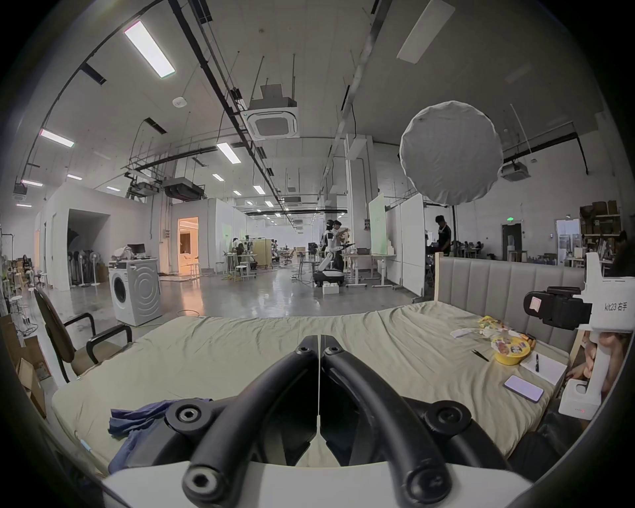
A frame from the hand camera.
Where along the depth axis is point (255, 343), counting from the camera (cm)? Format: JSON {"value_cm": 81}
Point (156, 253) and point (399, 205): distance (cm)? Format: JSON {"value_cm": 808}
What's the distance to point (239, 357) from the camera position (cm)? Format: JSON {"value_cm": 68}
